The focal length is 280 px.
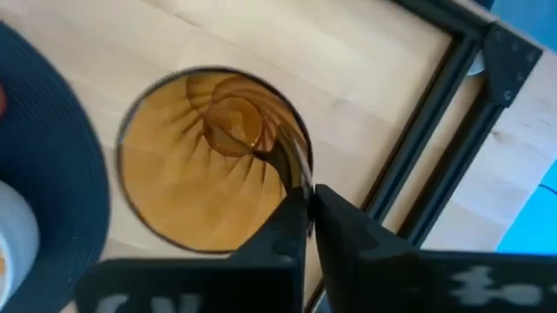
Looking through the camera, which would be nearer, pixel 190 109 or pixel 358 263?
pixel 358 263

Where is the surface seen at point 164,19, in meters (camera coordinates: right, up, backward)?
(-0.104, 0.125, -0.258)

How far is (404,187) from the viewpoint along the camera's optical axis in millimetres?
301

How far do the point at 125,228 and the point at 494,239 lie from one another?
41.4cm

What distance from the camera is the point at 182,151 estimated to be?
0.929ft

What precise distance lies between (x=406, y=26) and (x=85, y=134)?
13.00 inches

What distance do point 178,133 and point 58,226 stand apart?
0.527ft

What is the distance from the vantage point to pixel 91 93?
10.54 inches

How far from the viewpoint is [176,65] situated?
26.7 centimetres

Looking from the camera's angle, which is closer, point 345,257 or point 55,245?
point 345,257

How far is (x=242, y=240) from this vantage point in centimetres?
30.8

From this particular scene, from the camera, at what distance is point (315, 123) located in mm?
287

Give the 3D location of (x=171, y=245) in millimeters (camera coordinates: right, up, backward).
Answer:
(-114, -99, -305)

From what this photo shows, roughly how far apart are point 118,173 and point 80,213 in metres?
0.059

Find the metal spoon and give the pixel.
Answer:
[284,158]

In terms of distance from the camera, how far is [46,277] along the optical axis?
0.980ft

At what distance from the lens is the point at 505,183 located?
1.012ft

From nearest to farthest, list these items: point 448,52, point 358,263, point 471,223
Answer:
1. point 358,263
2. point 448,52
3. point 471,223
